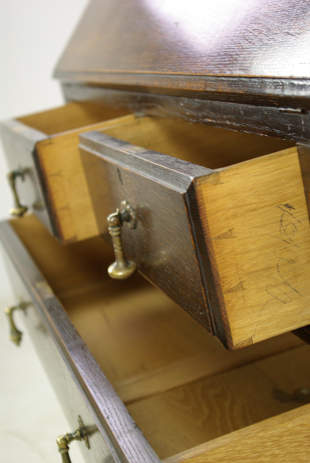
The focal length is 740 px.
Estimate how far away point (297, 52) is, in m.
0.48
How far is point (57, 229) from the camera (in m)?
0.75
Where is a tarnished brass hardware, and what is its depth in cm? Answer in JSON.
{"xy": [116, 232], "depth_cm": 56.4}
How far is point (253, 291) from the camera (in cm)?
48.2
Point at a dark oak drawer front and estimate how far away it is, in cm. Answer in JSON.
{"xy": [154, 216], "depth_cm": 53.2}
